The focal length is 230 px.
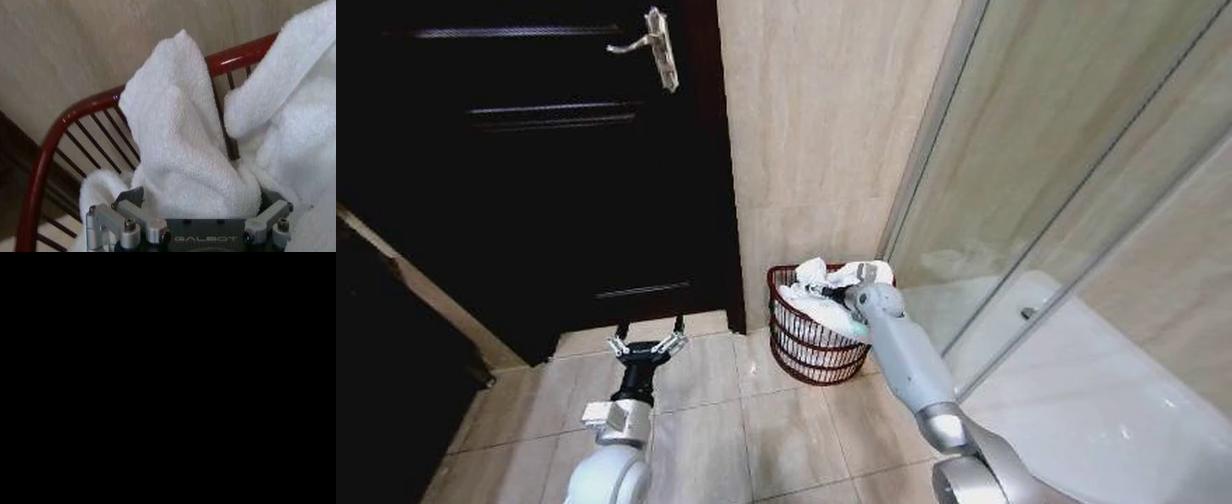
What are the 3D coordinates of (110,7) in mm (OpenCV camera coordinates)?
(-58, -92, 240)

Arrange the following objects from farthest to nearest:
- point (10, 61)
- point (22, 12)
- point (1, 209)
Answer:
point (1, 209) → point (10, 61) → point (22, 12)

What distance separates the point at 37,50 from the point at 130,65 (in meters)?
0.102

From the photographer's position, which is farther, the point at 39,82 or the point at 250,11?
the point at 39,82

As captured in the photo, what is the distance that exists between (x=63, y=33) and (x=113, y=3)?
63 millimetres

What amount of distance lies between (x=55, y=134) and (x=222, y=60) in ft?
0.619

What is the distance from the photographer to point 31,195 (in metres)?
0.229

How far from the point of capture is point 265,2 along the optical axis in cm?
24.1

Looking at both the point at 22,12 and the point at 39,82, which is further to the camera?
the point at 39,82

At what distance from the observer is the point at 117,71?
11.28 inches

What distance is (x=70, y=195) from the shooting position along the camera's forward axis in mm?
404

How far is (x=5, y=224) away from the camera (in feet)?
2.268

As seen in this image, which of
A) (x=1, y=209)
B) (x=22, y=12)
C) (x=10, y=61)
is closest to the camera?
(x=22, y=12)

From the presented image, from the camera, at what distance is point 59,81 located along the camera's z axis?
29.2 cm

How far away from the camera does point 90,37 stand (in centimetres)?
25.9

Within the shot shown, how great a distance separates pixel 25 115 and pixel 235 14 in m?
0.289

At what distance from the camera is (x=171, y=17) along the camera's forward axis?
0.814 ft

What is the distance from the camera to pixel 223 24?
0.835 feet

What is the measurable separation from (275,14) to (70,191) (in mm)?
369

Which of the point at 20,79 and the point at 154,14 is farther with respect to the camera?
the point at 20,79

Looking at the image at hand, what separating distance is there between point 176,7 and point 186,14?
13 mm

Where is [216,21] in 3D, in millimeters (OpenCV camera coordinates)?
(54, -88, 252)

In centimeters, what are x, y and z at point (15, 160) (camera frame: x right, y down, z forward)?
(-21.7, 3.7, 34.7)
